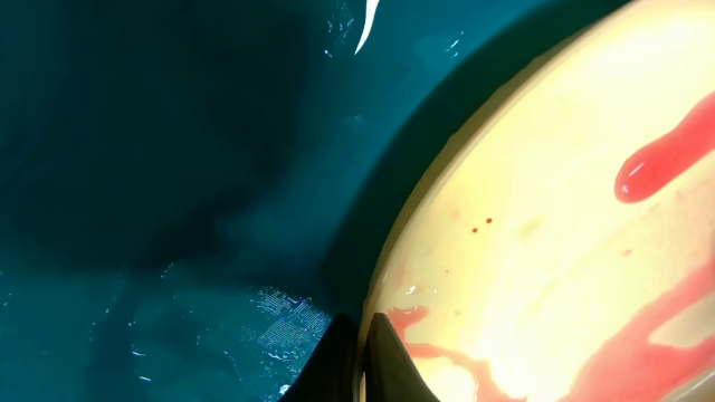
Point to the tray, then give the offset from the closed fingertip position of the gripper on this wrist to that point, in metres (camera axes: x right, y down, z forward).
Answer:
(169, 168), offset (-0.040, -0.041, -0.018)

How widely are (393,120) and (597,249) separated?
0.245ft

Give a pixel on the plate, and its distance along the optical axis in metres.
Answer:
(536, 257), 0.101 metres

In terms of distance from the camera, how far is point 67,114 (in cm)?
6.9

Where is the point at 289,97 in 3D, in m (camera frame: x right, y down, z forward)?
(-0.015, -0.022, 0.076)

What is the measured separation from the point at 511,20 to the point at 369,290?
0.234 ft

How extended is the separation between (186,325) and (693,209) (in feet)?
0.49

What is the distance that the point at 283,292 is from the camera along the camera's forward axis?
95mm

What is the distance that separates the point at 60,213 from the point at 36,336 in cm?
3.5

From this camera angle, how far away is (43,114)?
0.07 meters

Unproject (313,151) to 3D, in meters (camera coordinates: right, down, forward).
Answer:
(-0.010, -0.011, 0.081)

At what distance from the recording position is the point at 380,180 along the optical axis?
0.09 m

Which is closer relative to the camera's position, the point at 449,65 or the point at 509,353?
the point at 449,65

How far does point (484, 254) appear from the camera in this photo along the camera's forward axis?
0.316 ft

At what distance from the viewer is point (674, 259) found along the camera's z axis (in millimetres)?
115

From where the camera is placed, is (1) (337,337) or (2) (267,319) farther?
(2) (267,319)

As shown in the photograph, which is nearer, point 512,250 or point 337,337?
point 337,337

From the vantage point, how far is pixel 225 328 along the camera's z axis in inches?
3.79

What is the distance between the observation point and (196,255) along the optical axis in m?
0.09
